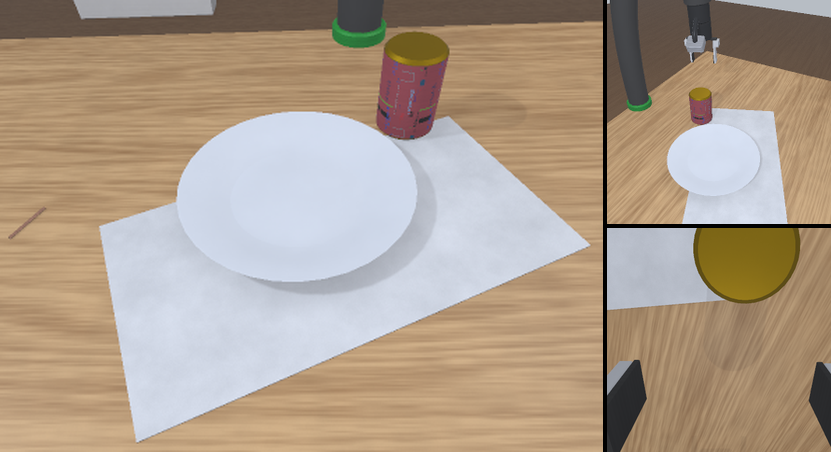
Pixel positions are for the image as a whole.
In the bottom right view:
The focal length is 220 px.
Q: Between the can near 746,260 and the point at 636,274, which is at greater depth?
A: The point at 636,274
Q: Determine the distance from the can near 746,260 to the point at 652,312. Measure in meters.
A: Roughly 0.180 m
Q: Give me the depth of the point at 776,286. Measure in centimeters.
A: Roughly 15.9 cm
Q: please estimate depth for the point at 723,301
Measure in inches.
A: Roughly 11.1 in
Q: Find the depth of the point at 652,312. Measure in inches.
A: Roughly 11.7 in
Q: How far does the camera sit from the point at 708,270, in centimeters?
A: Roughly 15.9 cm
